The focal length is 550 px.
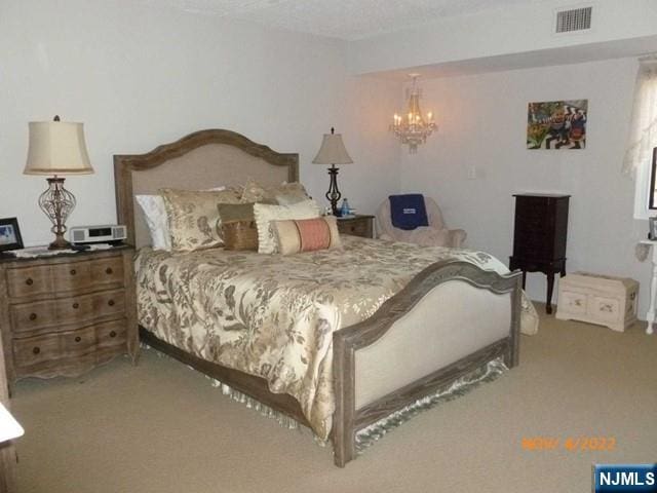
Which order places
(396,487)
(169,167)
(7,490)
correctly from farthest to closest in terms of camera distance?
(169,167) > (396,487) > (7,490)

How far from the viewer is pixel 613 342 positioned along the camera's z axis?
4184mm

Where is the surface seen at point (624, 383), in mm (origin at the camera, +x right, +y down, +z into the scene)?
(1834, 848, 3424)

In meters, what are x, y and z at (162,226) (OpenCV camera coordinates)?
(-1.17, -0.14, 3.91)

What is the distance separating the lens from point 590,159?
16.0 feet

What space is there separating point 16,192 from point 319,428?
8.55ft

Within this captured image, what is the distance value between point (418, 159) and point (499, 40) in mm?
1943

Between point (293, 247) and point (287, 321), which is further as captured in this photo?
point (293, 247)

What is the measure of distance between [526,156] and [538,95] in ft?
1.87

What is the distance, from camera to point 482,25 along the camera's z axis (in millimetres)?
4445

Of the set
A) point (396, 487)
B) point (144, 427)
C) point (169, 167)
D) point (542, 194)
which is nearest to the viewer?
point (396, 487)

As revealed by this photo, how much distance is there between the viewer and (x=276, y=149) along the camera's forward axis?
5055 mm

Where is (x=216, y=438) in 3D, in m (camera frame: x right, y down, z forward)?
(-0.57, 0.97, 2.80)

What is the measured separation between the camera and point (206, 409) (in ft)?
10.2

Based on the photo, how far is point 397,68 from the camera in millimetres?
5152

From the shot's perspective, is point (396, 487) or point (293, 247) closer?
point (396, 487)

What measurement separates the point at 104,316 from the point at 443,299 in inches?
84.8

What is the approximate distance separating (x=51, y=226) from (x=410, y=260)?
246 centimetres

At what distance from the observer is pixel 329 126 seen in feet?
18.0

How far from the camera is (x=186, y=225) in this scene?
12.5 ft

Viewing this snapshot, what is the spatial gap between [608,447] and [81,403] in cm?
283

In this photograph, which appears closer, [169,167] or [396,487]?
[396,487]

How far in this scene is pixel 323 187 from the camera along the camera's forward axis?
5516mm
